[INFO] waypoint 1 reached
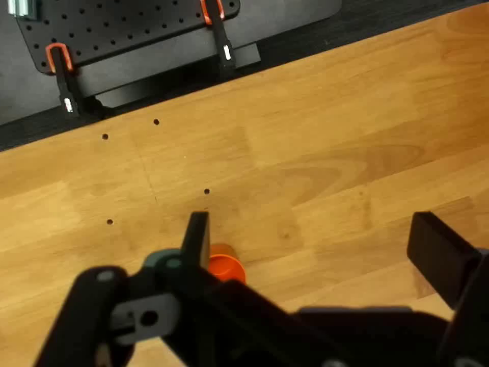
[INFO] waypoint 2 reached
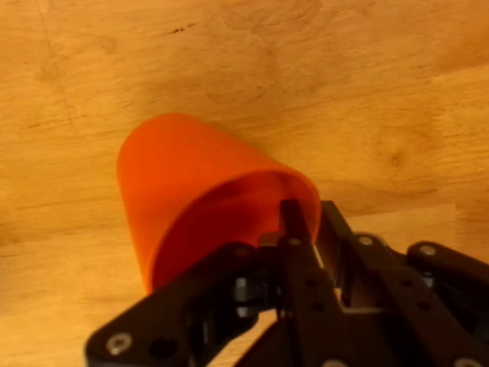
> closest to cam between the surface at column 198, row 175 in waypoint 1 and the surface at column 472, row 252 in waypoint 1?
Weighing the surface at column 198, row 175 in waypoint 1 against the surface at column 472, row 252 in waypoint 1 for camera distance, the nearer is the surface at column 472, row 252 in waypoint 1.
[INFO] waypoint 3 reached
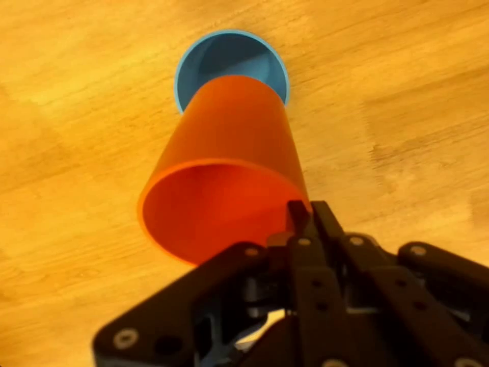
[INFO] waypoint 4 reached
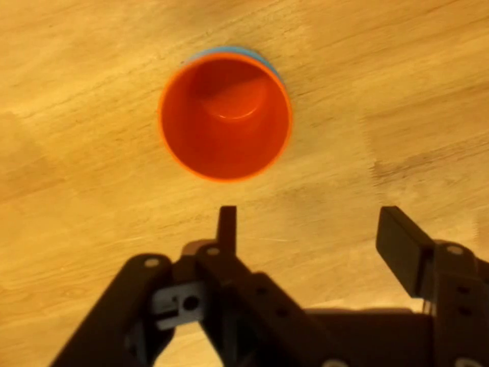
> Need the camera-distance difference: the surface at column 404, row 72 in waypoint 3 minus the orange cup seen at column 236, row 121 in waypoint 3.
The extra depth of the surface at column 404, row 72 in waypoint 3 over the orange cup seen at column 236, row 121 in waypoint 3 is 14.4 cm.
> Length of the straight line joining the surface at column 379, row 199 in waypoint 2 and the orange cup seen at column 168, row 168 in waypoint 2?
From the surface at column 379, row 199 in waypoint 2 to the orange cup seen at column 168, row 168 in waypoint 2 it is 13.5 cm.
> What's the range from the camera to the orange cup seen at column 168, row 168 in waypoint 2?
The z-distance from the camera to the orange cup seen at column 168, row 168 in waypoint 2 is 15.0 cm.
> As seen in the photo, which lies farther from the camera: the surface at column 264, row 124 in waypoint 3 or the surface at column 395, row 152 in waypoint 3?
Of the pair the surface at column 264, row 124 in waypoint 3 and the surface at column 395, row 152 in waypoint 3, the one farther out is the surface at column 395, row 152 in waypoint 3.
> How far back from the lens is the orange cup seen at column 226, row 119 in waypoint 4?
The depth of the orange cup seen at column 226, row 119 in waypoint 4 is 30.7 cm.
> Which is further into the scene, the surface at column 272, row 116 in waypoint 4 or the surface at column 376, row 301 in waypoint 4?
Between the surface at column 272, row 116 in waypoint 4 and the surface at column 376, row 301 in waypoint 4, the object deeper in the scene is the surface at column 376, row 301 in waypoint 4.
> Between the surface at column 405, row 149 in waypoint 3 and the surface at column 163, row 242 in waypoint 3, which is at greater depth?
Of the surface at column 405, row 149 in waypoint 3 and the surface at column 163, row 242 in waypoint 3, the one sitting further away is the surface at column 405, row 149 in waypoint 3.
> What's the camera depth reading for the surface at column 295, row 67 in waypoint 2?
Measured from the camera, the surface at column 295, row 67 in waypoint 2 is 20.4 cm away.
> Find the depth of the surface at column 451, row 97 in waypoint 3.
The surface at column 451, row 97 in waypoint 3 sits 32.8 cm from the camera.
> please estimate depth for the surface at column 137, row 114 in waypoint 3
The surface at column 137, row 114 in waypoint 3 lies at roughly 35.0 cm from the camera.
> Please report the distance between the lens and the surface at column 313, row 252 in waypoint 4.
The surface at column 313, row 252 in waypoint 4 has a depth from the camera of 38.6 cm.
